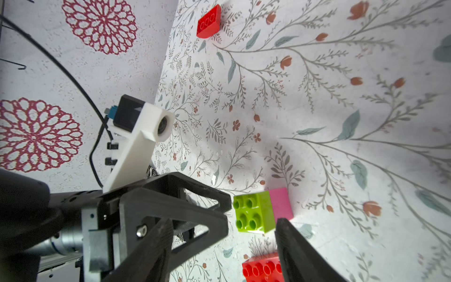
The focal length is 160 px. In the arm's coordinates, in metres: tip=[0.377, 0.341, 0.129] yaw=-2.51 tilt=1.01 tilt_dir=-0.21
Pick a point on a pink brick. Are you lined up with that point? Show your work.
Pink brick: at (281, 204)
Where the gripper would land, going straight down: (299, 205)
Offset right in the picture ≈ -0.011 m
Offset up in the picture ≈ 0.002 m
Picture right, in the arm's axes = (cos(yaw), sin(yaw)) = (cos(-2.51), sin(-2.51)) = (-0.807, -0.590)
Picture up, in the arm's axes = (-sin(yaw), cos(yaw)) = (0.590, -0.807)
Move = offset right · picture right + offset up · picture up = -0.011 · (-0.807, -0.590) + 0.002 · (0.590, -0.807) = (0.010, 0.005) m
New position = tip + move = (0.377, 0.341) + (0.010, 0.005) = (0.387, 0.346) m
Distance to move = √(0.010² + 0.005²) = 0.011 m
Lined up (within 0.02 m)? 0.011 < 0.02, so yes
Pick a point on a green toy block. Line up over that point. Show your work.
Green toy block: at (252, 206)
Where the gripper would land, going straight down: (299, 205)
Offset right in the picture ≈ -0.018 m
Offset up in the picture ≈ 0.004 m
Picture right, in the arm's axes = (cos(yaw), sin(yaw)) = (cos(-2.51), sin(-2.51)) = (-0.807, -0.590)
Picture up, in the arm's axes = (-sin(yaw), cos(yaw)) = (0.590, -0.807)
Move = offset right · picture right + offset up · picture up = -0.018 · (-0.807, -0.590) + 0.004 · (0.590, -0.807) = (0.017, 0.007) m
New position = tip + move = (0.377, 0.341) + (0.017, 0.007) = (0.394, 0.348) m
Distance to move = √(0.017² + 0.007²) = 0.018 m
Already lined up (within 0.02 m)? 0.018 < 0.02, so yes
